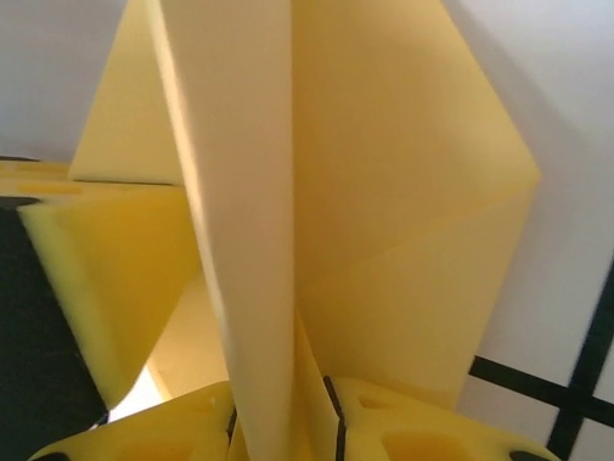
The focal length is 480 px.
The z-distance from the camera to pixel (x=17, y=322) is 64 mm.
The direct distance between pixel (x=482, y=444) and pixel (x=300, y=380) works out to 33 mm.
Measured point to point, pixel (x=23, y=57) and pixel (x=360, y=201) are 103 mm apart.
